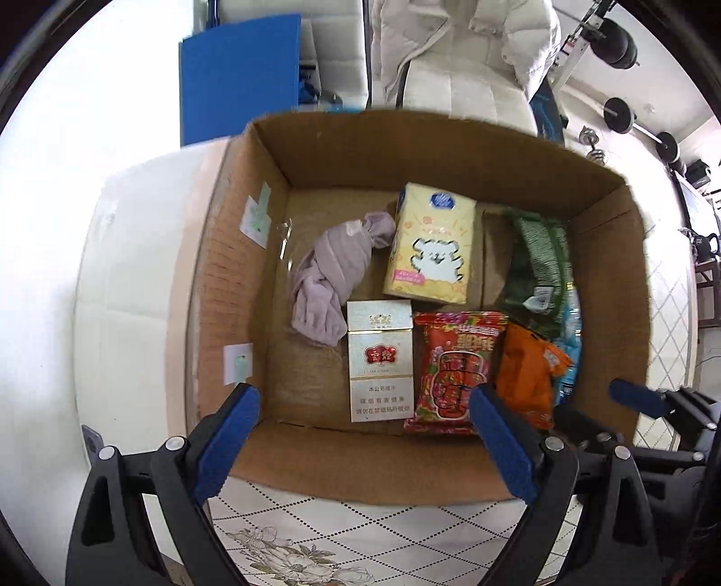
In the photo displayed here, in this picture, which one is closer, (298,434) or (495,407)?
(495,407)

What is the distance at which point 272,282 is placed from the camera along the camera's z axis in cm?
25.3

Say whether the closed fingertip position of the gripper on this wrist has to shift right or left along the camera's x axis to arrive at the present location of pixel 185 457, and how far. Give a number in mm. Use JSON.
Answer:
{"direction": "left", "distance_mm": 53}

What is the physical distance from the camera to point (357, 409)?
0.23m

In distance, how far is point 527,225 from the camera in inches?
8.53

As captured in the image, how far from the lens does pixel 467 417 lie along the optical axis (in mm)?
212

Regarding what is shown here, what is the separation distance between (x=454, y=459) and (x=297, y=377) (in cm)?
15.7

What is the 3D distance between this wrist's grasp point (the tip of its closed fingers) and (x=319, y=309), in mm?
86

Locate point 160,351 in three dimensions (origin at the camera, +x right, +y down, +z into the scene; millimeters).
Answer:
(-245, 55, 266)

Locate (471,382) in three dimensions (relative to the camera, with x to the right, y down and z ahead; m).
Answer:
(0.091, 0.064, 0.214)

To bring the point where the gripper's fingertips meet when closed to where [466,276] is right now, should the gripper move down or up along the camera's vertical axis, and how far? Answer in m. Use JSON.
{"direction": "up", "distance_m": 0.059}

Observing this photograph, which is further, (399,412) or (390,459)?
(399,412)

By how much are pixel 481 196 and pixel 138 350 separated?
445mm

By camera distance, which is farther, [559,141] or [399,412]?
[559,141]

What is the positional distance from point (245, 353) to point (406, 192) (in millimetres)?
188

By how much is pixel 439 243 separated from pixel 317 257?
0.319 feet

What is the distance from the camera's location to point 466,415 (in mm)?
212

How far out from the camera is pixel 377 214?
0.22 metres

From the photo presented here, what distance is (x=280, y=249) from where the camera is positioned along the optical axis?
0.26 m

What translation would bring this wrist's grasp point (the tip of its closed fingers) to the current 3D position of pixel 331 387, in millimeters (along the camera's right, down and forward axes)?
(-29, 40, 115)

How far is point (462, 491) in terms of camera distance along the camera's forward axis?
13.9cm

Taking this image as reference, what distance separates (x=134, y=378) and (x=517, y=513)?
521mm

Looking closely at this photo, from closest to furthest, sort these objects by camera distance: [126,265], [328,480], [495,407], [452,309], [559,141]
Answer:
[495,407], [328,480], [452,309], [126,265], [559,141]

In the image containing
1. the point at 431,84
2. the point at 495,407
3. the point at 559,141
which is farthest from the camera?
the point at 559,141

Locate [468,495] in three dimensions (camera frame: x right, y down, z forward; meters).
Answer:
(0.066, 0.118, 0.133)

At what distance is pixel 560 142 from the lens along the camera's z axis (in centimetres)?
88.4

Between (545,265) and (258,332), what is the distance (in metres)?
0.26
